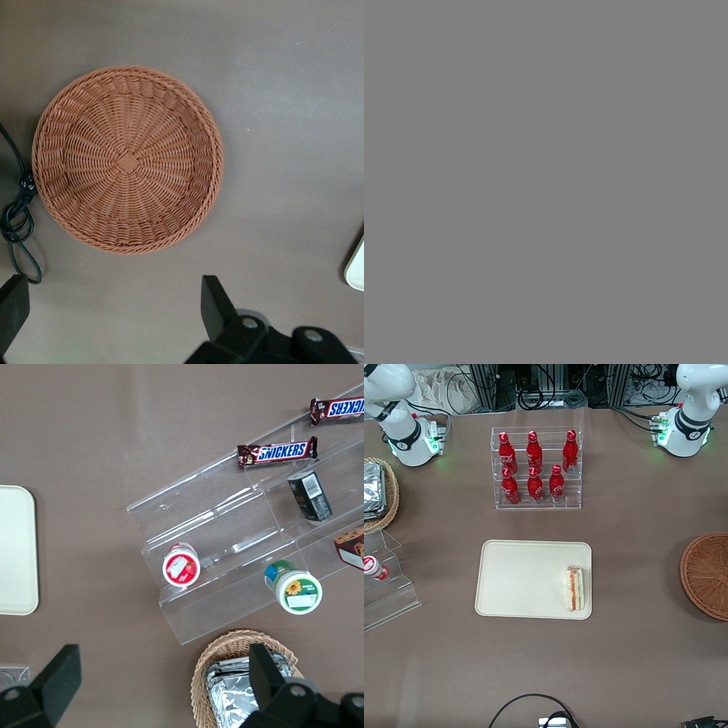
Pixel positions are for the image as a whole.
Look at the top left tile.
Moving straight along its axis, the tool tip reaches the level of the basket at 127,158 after 33.4 cm.
